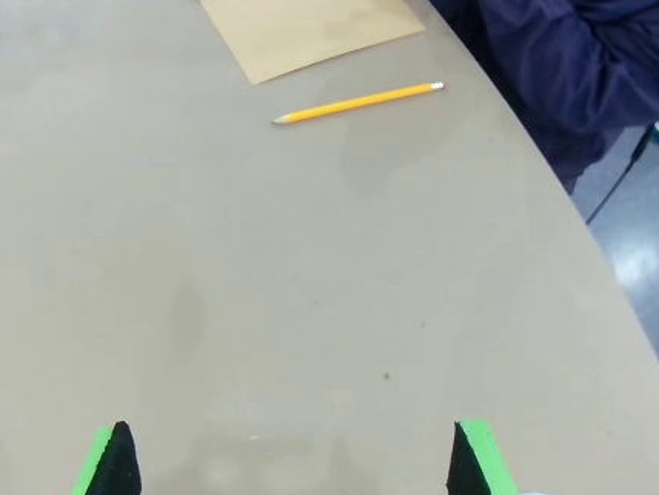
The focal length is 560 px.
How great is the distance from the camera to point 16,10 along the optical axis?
0.509 meters

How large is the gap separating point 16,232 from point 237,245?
0.191m

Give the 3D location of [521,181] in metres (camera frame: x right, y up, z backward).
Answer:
(0.184, 0.065, -0.515)

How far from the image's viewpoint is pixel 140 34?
513 millimetres

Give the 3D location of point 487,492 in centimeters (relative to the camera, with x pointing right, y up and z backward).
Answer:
(3.2, -4.8, -10.1)

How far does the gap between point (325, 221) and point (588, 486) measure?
1.058 ft

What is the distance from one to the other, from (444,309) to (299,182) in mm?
161

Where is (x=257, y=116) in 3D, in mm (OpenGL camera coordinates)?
(-64, 119, -495)

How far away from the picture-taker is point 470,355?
0.441 meters

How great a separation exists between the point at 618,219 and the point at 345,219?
1451 millimetres

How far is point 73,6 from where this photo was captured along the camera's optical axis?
0.518 m

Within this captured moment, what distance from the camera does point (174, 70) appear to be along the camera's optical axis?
50.2cm

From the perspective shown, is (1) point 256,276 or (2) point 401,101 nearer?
(1) point 256,276

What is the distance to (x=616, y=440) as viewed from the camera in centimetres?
43.2

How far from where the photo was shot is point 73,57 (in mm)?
492

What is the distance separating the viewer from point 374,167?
1.618 ft

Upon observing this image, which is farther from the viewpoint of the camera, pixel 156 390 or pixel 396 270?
pixel 396 270

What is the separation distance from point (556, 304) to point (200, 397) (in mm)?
314

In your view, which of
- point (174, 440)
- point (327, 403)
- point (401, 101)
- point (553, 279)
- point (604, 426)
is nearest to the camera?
point (174, 440)

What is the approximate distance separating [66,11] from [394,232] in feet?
1.353

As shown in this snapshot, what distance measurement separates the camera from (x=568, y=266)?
0.490 meters

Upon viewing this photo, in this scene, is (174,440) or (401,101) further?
(401,101)

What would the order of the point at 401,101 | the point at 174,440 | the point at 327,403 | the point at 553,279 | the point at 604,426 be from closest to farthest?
the point at 174,440
the point at 327,403
the point at 604,426
the point at 553,279
the point at 401,101
